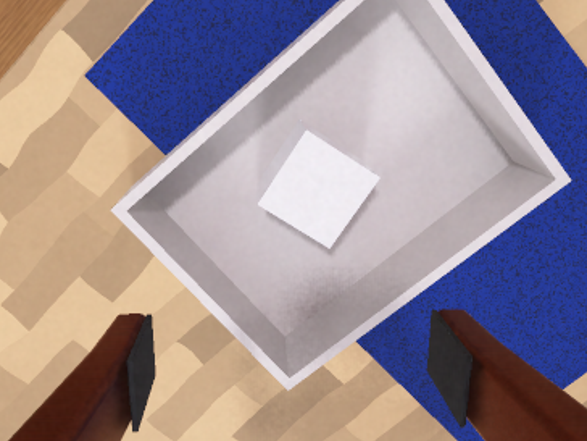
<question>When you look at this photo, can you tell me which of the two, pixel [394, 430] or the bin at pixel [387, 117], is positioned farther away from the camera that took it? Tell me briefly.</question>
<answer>Pixel [394, 430], by depth.</answer>
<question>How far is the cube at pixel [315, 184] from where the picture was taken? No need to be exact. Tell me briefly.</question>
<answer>The depth is 14 inches.</answer>
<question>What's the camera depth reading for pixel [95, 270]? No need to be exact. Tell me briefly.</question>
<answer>Looks like 16 inches.</answer>
